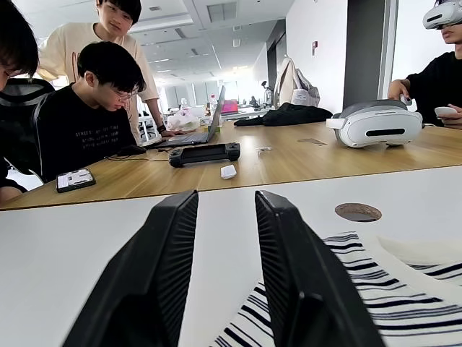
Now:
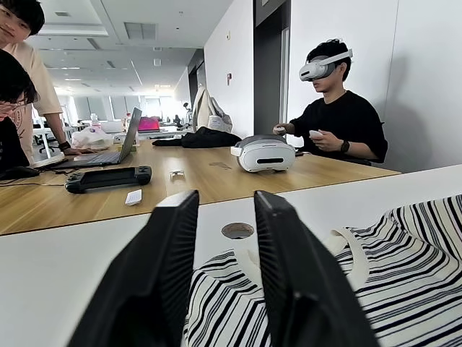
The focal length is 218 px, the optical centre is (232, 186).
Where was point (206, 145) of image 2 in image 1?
[290, 122]
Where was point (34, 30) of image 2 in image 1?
[134, 19]
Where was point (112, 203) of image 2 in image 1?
[209, 176]
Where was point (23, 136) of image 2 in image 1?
[131, 121]
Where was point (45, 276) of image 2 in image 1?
hidden
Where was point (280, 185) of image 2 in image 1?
[399, 162]
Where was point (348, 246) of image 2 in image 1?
out of view
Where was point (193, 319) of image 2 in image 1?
hidden
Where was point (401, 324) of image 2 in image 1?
out of view
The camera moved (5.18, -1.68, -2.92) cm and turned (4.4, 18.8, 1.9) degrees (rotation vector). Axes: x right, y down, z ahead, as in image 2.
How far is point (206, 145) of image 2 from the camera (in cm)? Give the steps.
Match in image 1: (290, 122)
Lens distortion: small
With the camera's turn undone = (290, 122) rotated by (-4.4, -18.8, -1.9) degrees = (215, 141)
Parallax in x = 215 - 206 = 9 px, too small to triangulate
Estimated depth: about 126.8 cm
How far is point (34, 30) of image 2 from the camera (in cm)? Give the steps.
Match in image 1: (134, 19)
Lens distortion: too large to triangulate
Estimated depth: about 95.0 cm
